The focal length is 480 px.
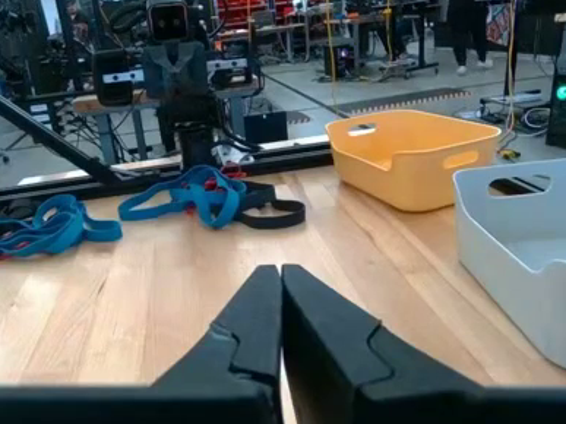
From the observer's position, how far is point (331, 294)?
0.293 ft

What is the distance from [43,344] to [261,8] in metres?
4.64

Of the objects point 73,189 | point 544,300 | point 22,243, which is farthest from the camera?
point 73,189

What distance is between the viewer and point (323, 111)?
4.26m

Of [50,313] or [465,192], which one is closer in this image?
[50,313]

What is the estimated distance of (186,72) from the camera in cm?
51.9

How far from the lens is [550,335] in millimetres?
332

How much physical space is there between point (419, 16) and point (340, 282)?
4986 mm

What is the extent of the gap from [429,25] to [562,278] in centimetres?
523.5

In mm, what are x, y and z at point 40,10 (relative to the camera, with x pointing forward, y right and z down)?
(2630, -1423, -1182)

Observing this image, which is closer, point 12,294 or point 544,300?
point 544,300

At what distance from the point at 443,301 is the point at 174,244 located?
0.29 meters

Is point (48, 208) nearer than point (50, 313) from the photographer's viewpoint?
No

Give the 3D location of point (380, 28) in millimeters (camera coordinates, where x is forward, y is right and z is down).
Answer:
(4957, 974, -1861)

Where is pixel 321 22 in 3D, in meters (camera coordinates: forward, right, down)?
(4.687, 0.354, -1.840)

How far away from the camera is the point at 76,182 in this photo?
734mm

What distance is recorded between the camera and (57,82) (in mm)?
2536

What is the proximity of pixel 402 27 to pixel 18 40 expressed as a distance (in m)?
3.80

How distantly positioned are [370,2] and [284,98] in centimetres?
129.8

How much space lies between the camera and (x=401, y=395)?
0.06 meters

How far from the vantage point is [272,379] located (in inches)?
2.42

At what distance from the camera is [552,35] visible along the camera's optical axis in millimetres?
3589

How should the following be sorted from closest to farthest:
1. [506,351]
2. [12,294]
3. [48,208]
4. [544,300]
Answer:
[544,300] → [506,351] → [12,294] → [48,208]
